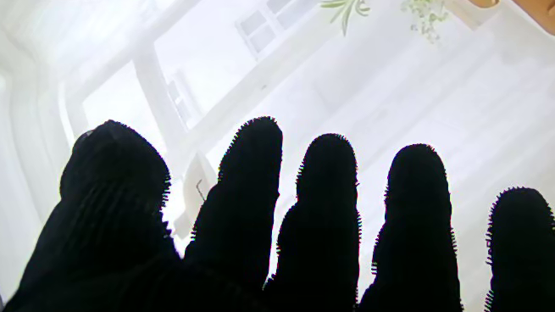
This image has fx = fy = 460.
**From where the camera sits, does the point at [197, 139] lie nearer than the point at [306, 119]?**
Nope.

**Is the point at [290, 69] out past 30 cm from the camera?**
Yep.

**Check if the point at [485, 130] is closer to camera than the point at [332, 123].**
Yep.

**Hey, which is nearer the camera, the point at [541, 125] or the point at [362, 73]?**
The point at [541, 125].

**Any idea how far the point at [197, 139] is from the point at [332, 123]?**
20.9 cm.

